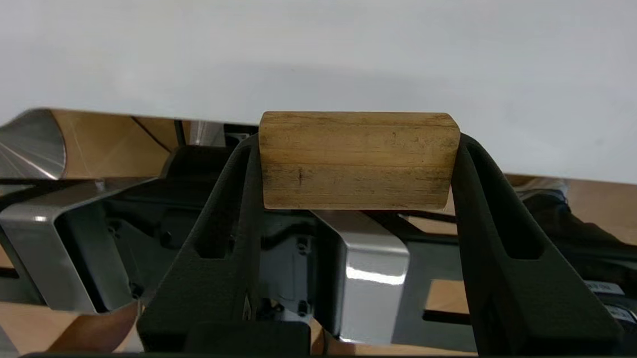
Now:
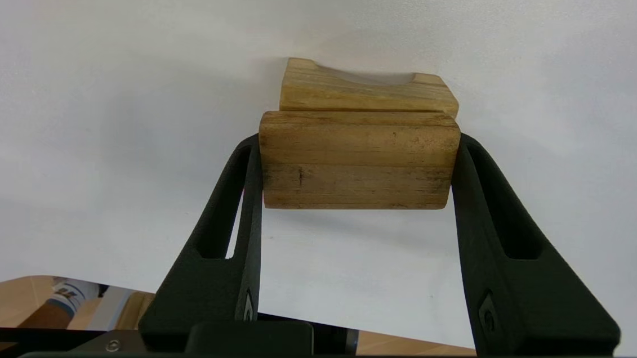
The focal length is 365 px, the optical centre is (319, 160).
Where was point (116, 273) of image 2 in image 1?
[77, 102]
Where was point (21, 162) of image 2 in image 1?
out of view
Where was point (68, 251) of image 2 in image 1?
[43, 88]
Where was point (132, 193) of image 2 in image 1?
[67, 30]
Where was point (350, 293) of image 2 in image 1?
[237, 91]
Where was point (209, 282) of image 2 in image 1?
on the gripper
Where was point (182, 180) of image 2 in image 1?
[93, 12]
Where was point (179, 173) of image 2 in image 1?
[90, 6]
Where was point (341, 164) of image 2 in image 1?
moved
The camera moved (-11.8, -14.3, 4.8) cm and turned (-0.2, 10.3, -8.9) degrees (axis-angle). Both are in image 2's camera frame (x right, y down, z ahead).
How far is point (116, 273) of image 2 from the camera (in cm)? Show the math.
Same point in image 1: (77, 102)
Lens distortion: small
Corrected for the turn = (77, 102) rotated by (0.2, -10.3, 8.9) degrees = (-17, 44)
Disparity in y = 44 - 273 = -229 px
Pixels from centre = 44 - 160 = -116 px
Depth = (focal length * move down - pixels from centre * move ahead) / disparity = (365 * (-14.3) - (-116) * 4.8) / (-229) = (-5219.5 - (-556.8)) / (-229) = -4662.7 / (-229) = 20.4 cm
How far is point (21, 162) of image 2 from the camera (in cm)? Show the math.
Same point in image 1: out of view, so can't triangulate
Estimated depth ~ 17.0 cm
